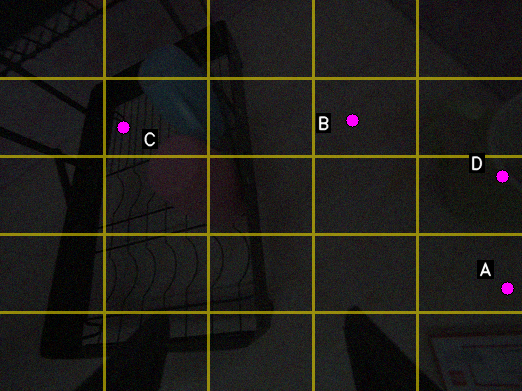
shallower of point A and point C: Point A.
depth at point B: 29.5 cm.
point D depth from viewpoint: 14.3 cm.
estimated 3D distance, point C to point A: 57.0 cm.
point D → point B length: 17.5 cm.
